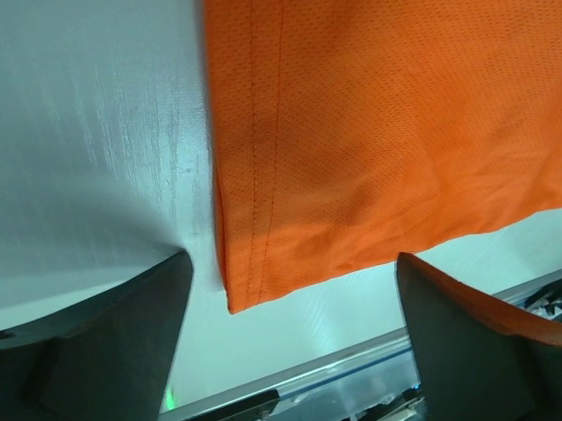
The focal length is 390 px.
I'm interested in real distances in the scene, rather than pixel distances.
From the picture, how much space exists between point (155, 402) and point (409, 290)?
8.5 cm

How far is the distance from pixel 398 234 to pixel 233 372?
176 millimetres

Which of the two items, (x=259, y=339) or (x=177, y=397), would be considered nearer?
(x=259, y=339)

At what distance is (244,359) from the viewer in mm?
282

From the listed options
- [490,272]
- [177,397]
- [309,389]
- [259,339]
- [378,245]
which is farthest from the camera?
[309,389]

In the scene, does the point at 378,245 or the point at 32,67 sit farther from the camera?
the point at 378,245

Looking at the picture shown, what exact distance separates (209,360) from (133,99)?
206 mm

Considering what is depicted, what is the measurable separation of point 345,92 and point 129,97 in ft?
0.19

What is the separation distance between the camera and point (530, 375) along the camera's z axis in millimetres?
61

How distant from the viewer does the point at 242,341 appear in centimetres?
24.8

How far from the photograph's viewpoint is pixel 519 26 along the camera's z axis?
0.379ft

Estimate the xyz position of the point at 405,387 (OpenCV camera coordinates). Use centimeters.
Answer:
(27.2, 38.6, 82.9)

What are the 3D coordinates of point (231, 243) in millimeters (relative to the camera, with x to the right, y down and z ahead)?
(-19, 13, 149)

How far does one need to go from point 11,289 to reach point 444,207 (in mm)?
185

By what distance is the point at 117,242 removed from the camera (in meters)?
0.13

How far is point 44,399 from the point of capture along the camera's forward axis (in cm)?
6.4

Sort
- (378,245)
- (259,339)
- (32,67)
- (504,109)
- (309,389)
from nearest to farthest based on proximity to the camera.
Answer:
(32,67)
(504,109)
(378,245)
(259,339)
(309,389)

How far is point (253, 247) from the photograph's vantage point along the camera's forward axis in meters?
0.16

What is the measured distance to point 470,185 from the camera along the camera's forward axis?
0.19 meters

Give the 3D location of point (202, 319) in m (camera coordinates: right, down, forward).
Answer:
(-0.041, 0.056, 0.202)

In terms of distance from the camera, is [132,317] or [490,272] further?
[490,272]

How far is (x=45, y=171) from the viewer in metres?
0.10

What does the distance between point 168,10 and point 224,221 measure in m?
0.07
